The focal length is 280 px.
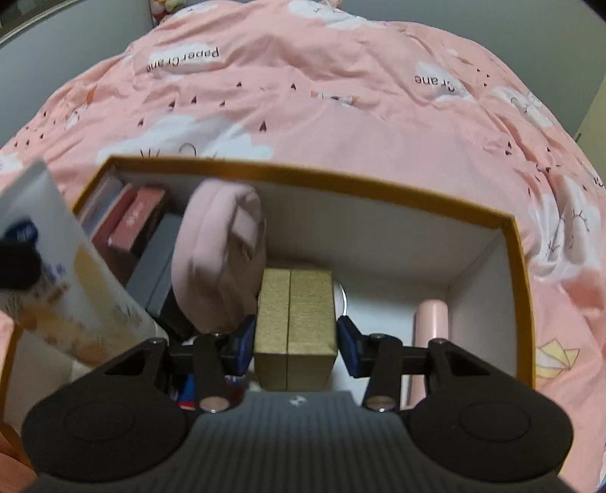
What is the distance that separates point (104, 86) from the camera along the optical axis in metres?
0.430

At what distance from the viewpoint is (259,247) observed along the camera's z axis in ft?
0.589

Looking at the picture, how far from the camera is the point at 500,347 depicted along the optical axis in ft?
0.453

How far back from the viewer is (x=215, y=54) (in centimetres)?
47.7

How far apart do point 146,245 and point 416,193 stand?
0.600ft

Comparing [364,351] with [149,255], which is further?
[149,255]

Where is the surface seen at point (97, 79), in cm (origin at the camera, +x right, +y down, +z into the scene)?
(-52.2, -45.6, 49.4)

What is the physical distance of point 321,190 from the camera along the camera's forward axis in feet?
0.570

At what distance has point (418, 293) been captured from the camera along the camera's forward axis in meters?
0.235

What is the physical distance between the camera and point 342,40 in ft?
1.450

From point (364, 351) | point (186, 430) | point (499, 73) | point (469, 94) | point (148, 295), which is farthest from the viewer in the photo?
point (499, 73)

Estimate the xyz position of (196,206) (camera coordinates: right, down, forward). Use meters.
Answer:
(-0.052, -0.025, 0.138)

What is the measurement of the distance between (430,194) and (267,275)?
107mm

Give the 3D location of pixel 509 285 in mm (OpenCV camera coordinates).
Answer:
(133, 19, 143)

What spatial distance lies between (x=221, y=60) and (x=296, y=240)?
499 millimetres

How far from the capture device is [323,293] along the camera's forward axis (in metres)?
0.147

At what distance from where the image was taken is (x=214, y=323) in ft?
0.558

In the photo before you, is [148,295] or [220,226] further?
[148,295]

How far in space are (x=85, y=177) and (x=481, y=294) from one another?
18.71 inches

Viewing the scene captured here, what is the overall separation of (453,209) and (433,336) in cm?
10.3

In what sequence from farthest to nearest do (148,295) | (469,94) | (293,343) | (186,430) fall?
(469,94) → (148,295) → (293,343) → (186,430)

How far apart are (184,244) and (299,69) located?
488 mm

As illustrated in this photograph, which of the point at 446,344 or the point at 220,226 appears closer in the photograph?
the point at 446,344
